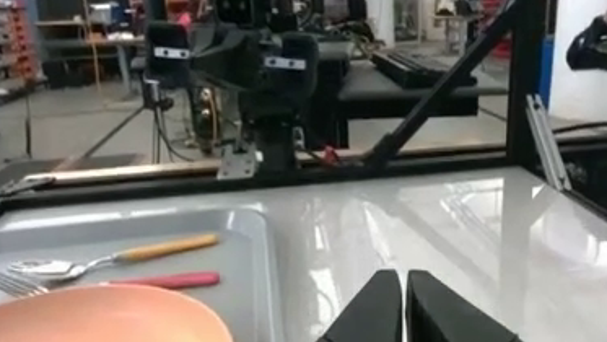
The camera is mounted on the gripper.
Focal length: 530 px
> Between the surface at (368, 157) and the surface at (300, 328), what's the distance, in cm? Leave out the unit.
37.1
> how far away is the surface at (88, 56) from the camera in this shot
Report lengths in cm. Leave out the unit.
478.3
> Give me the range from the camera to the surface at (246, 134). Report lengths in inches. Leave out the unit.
30.1
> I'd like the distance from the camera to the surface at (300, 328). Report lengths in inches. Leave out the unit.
16.2
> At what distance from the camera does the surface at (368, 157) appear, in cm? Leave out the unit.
74.1
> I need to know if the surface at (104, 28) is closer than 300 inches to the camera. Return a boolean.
true
